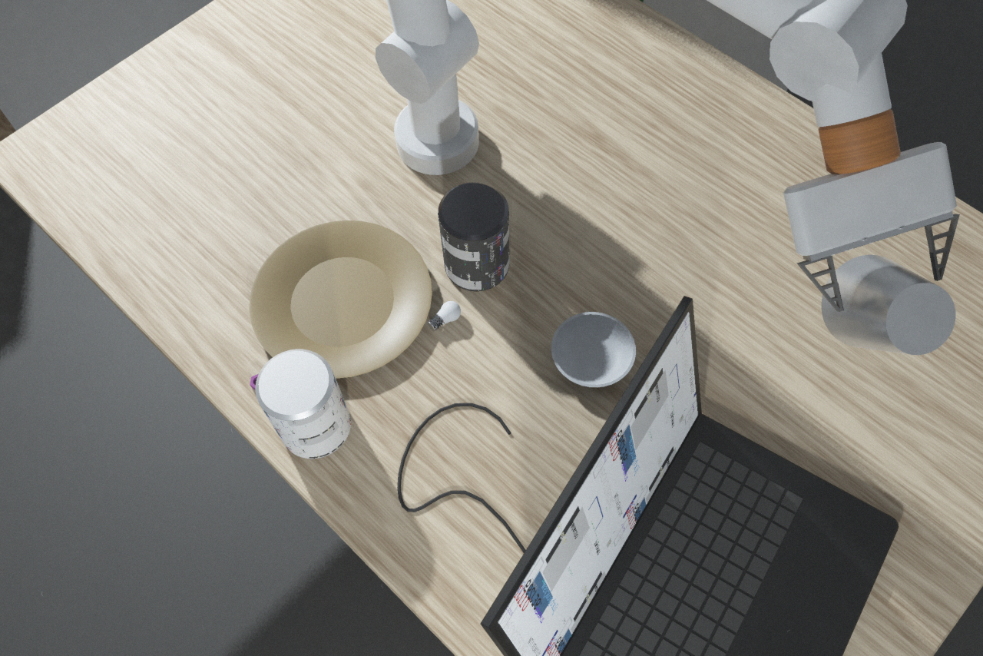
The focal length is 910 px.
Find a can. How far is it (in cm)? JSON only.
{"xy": [474, 236], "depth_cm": 93.0}
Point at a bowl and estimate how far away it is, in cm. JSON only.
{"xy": [593, 349], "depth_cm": 98.4}
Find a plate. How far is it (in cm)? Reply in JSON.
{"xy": [342, 296], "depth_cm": 102.3}
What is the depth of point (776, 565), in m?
0.863
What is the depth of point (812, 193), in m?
0.764
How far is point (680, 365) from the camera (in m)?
0.817
